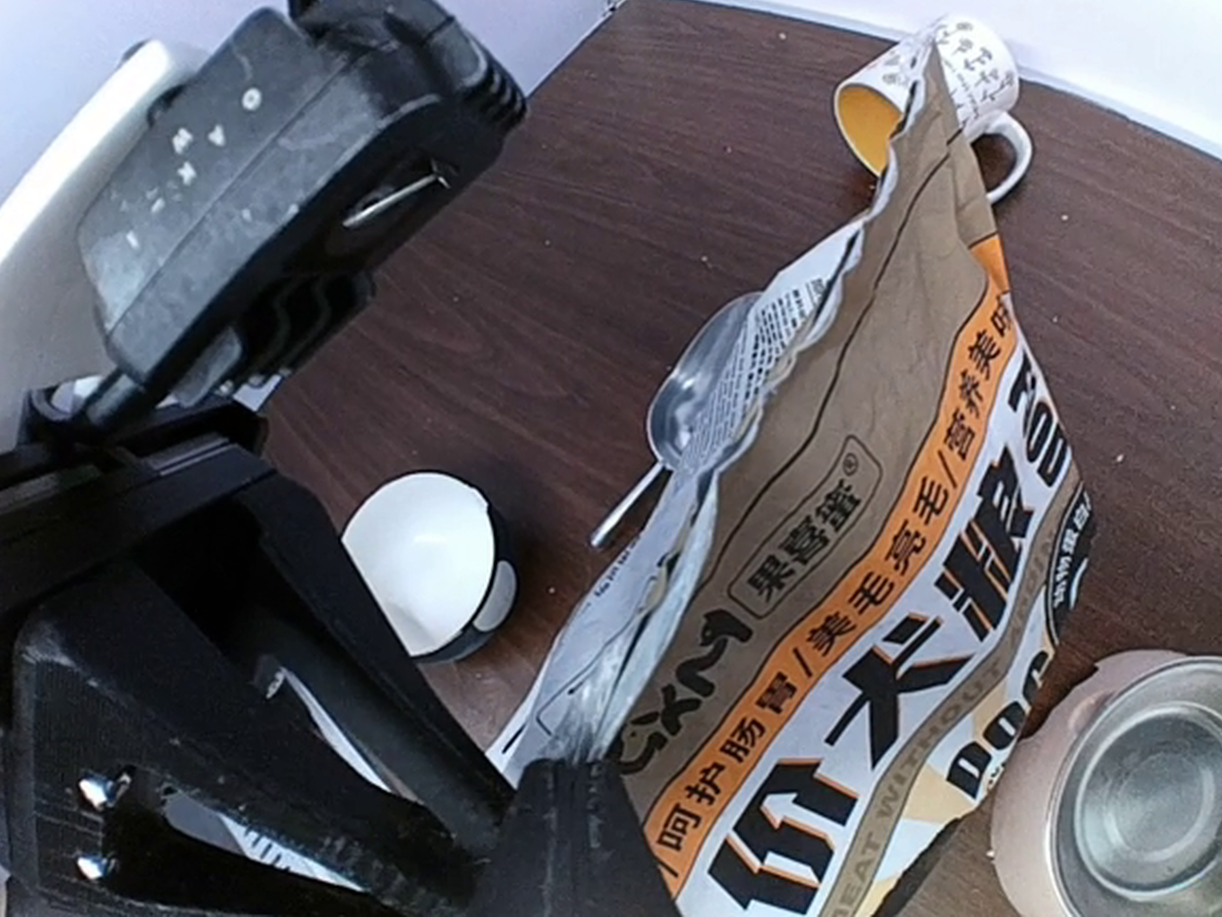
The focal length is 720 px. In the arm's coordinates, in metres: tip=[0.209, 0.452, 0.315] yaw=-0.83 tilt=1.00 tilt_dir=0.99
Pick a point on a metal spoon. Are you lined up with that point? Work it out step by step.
Metal spoon: at (685, 382)
Spot straight below the gripper: (658, 788)
Offset right in the image: about -0.026 m (measured parallel to the ground, though from here the point appears right of the landing spot)
Offset up in the image: about 0.227 m
Image right, in the arm's axes = (cos(yaw), sin(yaw)) = (cos(-0.83), sin(-0.83)) = (0.675, -0.738)
Image up, in the arm's axes = (-sin(yaw), cos(yaw)) = (0.738, 0.675)
Move = offset right * image right + offset up * image up = -0.026 * (0.675, -0.738) + 0.227 * (0.738, 0.675) = (0.150, 0.172) m
New position = tip + move = (0.209, 0.452) + (0.150, 0.172) = (0.359, 0.624) m
Distance to move = sqrt(0.150^2 + 0.172^2) = 0.228 m
Lined up (within 0.02 m)? 0.228 >= 0.02, so no
